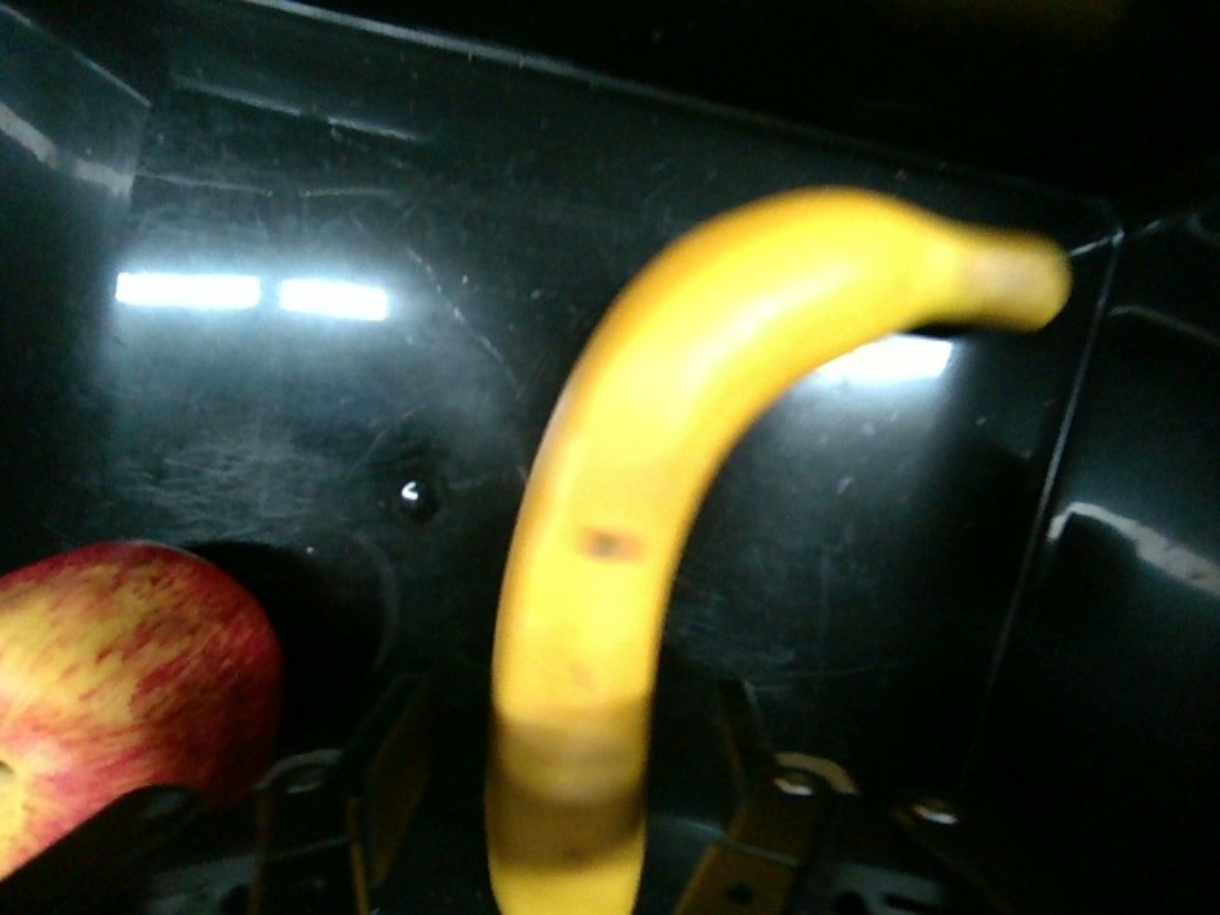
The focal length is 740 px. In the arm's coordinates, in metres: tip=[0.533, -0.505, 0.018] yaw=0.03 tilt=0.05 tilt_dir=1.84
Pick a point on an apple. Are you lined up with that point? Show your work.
Apple: pixel (142, 662)
Going straight down, the gripper lands at: (569, 745)
Gap right in the image: about -0.074 m
Gap up in the image: about 0.029 m
Image right, in the arm's axes = (cos(yaw), sin(yaw)) = (cos(0.03), sin(0.03)) = (1.000, 0.030)
Image up, in the arm's axes = (-sin(yaw), cos(yaw)) = (-0.030, 1.000)
Move = gap right * image right + gap up * image up = -0.074 * (1.000, 0.030) + 0.029 * (-0.030, 1.000) = (-0.075, 0.027) m
Goal = tip + move = (0.533, -0.505) + (-0.075, 0.027) = (0.458, -0.478) m
Length of the move = sqrt((-0.075)^2 + 0.027^2) = 0.080 m
Lined up (within 0.02 m)? 0.080 >= 0.02, so no
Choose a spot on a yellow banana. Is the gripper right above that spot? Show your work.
Yellow banana: pixel (797, 277)
Going straight down, the gripper lands at: (569, 745)
Gap right in the image: about 0.047 m
Gap up in the image: about 0.098 m
Image right, in the arm's axes = (cos(yaw), sin(yaw)) = (cos(0.03), sin(0.03)) = (1.000, 0.030)
Image up, in the arm's axes = (-sin(yaw), cos(yaw)) = (-0.030, 1.000)
Move = gap right * image right + gap up * image up = 0.047 * (1.000, 0.030) + 0.098 * (-0.030, 1.000) = (0.044, 0.099) m
Goal = tip + move = (0.533, -0.505) + (0.044, 0.099) = (0.577, -0.406) m
Length of the move = sqrt(0.044^2 + 0.099^2) = 0.108 m
Lined up (within 0.02 m)? 0.108 >= 0.02, so no
